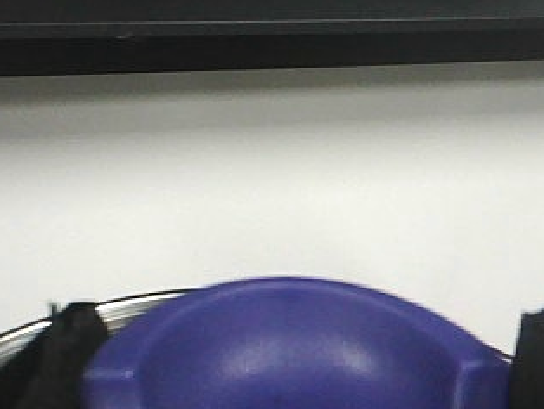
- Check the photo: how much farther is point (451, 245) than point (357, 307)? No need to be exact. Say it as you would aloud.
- thirty-nine centimetres
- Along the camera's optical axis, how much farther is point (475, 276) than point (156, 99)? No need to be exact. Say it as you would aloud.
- nine centimetres
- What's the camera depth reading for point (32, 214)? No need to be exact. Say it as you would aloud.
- forty-three centimetres
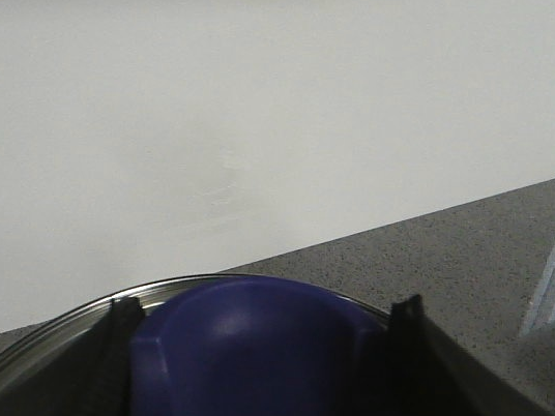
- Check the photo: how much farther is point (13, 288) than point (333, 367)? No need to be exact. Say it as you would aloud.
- twenty-five centimetres
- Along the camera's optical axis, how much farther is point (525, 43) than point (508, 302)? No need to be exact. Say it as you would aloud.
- seven centimetres
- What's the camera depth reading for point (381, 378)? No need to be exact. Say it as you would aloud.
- eleven centimetres
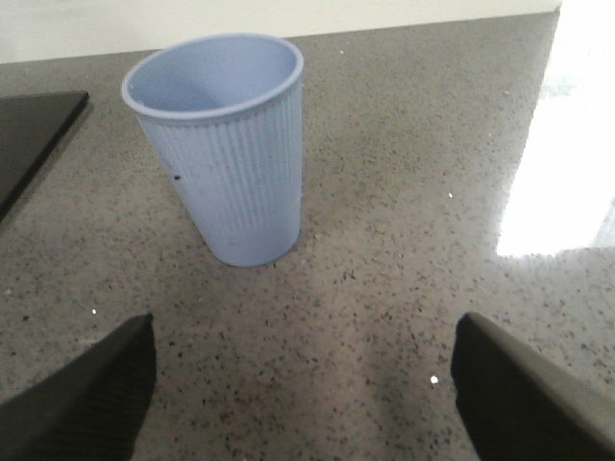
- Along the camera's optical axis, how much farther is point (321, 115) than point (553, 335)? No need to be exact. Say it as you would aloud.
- sixteen centimetres
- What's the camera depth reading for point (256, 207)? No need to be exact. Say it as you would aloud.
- twenty-four centimetres
